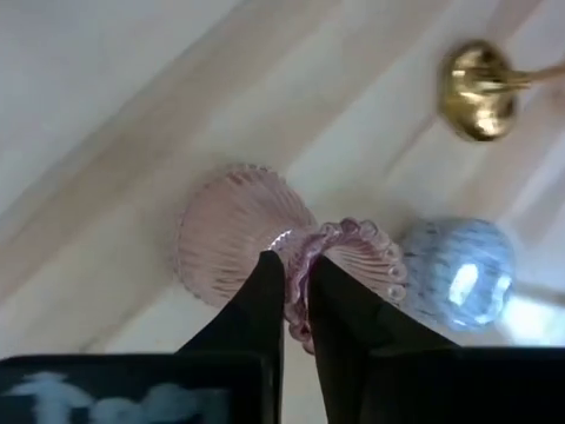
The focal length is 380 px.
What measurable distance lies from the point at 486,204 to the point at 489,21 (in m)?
0.122

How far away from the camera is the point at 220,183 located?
180mm

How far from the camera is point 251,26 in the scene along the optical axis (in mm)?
187

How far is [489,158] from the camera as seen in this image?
0.865 feet

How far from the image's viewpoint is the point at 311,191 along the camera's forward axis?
0.206 metres

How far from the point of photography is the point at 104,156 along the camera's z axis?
161 mm

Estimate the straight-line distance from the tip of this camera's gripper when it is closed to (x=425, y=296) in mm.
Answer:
115

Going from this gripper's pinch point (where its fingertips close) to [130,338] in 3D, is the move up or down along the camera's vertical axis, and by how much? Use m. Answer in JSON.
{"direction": "down", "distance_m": 0.040}

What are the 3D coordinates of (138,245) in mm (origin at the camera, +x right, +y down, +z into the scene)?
(-65, 15, 169)

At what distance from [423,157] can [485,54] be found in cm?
8.0

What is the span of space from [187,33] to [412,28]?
0.451 feet

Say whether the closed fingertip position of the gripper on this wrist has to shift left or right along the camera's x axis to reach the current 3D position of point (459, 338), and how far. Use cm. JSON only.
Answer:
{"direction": "right", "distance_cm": 11.2}

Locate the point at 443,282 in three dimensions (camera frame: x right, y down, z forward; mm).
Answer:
(82, 36, 199)

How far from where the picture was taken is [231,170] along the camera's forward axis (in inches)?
7.32

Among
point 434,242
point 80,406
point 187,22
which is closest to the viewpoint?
point 80,406

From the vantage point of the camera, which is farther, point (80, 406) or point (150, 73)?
point (150, 73)

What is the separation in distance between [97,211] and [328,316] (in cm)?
12.4

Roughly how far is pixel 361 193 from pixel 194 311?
0.368 feet

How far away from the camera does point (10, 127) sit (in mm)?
146

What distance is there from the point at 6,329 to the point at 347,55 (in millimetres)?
210

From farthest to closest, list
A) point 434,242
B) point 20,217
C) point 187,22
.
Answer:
point 434,242 > point 187,22 > point 20,217

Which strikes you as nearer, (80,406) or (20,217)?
(80,406)

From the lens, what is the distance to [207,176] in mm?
181

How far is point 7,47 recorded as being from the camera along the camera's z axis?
0.144 m

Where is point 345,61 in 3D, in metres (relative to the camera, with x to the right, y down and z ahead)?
(0.035, -0.083, 0.212)

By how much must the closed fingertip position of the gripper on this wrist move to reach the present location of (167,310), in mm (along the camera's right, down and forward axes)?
(-59, 29, 67)

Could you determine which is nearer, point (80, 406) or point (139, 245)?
point (80, 406)
